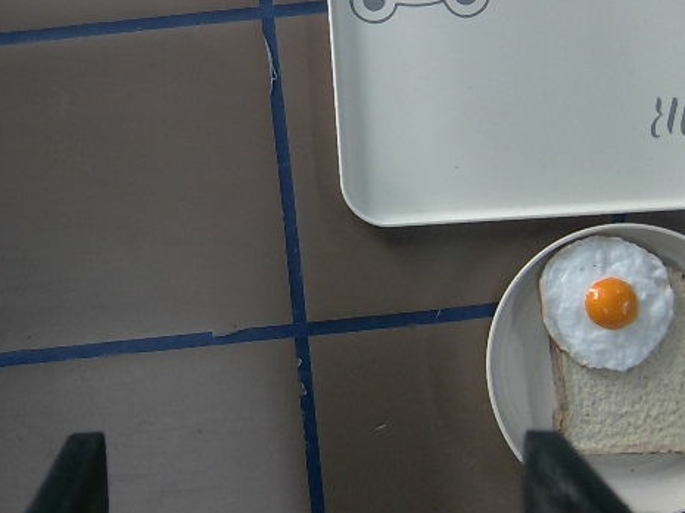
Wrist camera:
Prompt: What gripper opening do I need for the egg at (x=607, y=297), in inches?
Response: The egg at (x=607, y=297): about 3.5 inches.

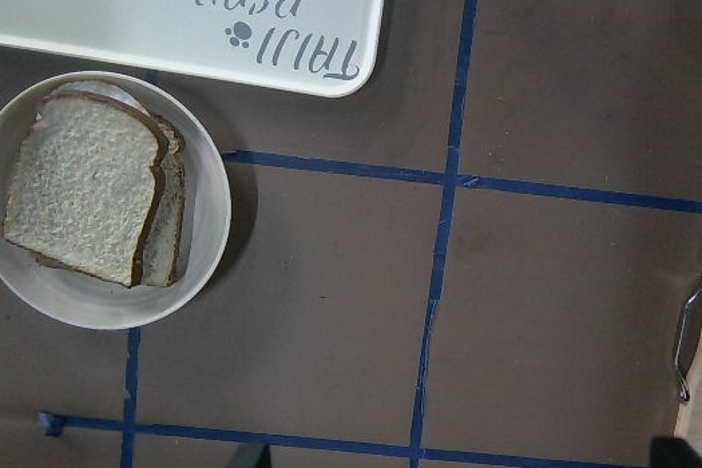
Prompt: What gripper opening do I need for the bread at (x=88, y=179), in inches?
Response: The bread at (x=88, y=179): about 4.2 inches.

